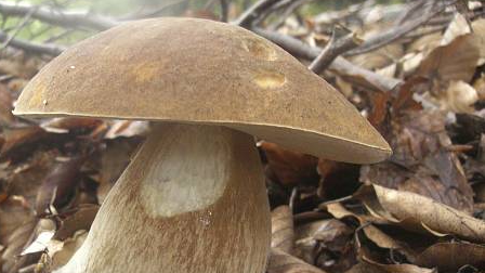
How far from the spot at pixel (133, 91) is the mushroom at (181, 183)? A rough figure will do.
About 5 cm
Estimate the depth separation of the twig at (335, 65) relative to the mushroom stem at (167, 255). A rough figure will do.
About 16 cm
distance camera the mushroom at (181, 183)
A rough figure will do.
About 24 cm
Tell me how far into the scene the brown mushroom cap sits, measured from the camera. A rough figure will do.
About 20 cm
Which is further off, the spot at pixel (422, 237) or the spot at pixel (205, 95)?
The spot at pixel (422, 237)
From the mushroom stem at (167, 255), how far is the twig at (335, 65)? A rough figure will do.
About 22 cm
